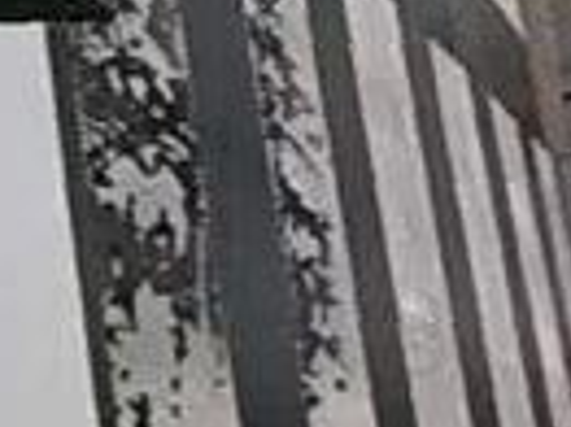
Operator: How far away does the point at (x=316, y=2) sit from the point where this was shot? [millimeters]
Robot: 3128
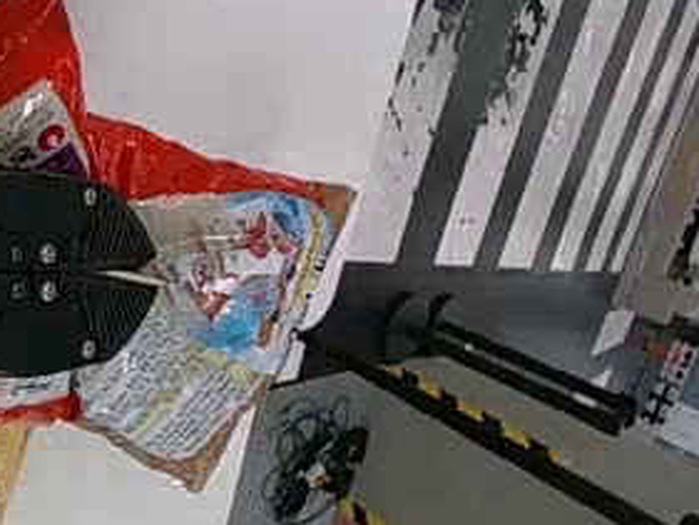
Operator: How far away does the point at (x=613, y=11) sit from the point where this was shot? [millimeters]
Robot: 2991
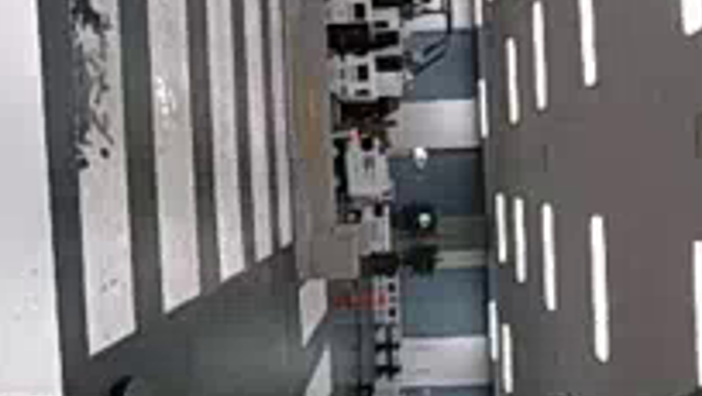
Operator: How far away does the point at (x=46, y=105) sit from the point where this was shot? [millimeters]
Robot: 2270
